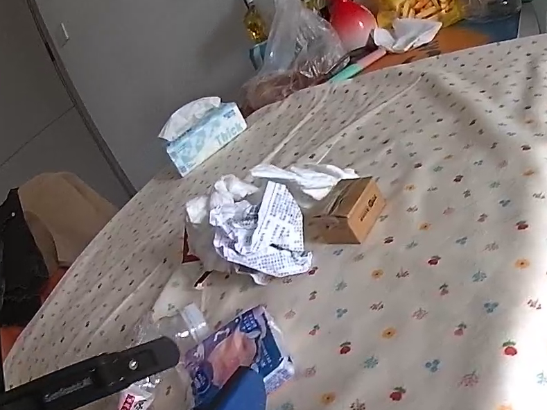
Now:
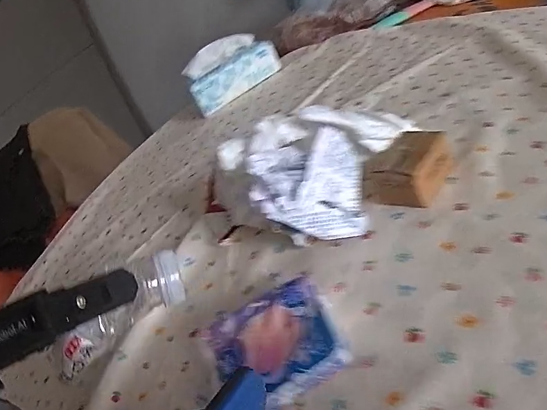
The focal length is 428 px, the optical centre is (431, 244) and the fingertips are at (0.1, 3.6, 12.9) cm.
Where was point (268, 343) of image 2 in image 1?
[230, 362]
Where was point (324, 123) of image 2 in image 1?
[269, 179]
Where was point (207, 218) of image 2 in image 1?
[184, 267]
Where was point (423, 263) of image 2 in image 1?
[355, 289]
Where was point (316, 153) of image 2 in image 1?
[265, 204]
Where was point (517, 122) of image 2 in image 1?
[443, 160]
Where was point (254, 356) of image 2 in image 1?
[219, 373]
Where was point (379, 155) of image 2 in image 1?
[320, 202]
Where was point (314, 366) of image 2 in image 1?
[265, 377]
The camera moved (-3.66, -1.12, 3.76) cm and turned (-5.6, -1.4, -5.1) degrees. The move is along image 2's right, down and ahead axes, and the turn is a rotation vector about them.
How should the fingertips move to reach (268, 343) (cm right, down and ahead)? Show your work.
Same point in image 1: (230, 362)
Lens distortion: too large to triangulate
Estimated depth ~ 18.3 cm
Right of the camera ~ -7.5 cm
Down from the camera ~ 4.5 cm
Offset = (right, down, depth) - fingertips = (-7.5, 4.5, 18.3) - (0.1, 3.6, 12.9) = (-7.6, 0.9, 5.4) cm
Is that point where the fingertips would close? no
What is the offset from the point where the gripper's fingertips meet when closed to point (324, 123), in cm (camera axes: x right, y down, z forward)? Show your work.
Same point in image 1: (269, 179)
Lens distortion: too large to triangulate
Estimated depth ~ 23.2 cm
Right of the camera ~ -6.2 cm
Down from the camera ~ -6.9 cm
Offset = (right, down, depth) - fingertips = (-6.2, -6.9, 23.2) - (0.1, 3.6, 12.9) = (-6.3, -10.5, 10.3) cm
Is that point where the fingertips would close? no
